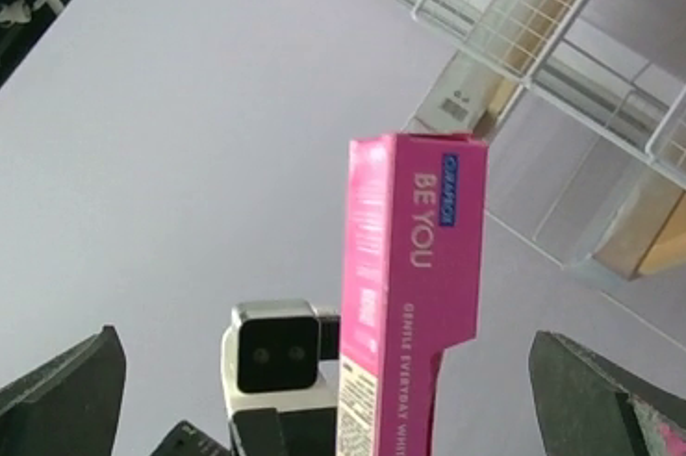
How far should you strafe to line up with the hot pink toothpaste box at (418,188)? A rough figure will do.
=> 3 cm to the right
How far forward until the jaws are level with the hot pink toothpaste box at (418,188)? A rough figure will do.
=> 7 cm
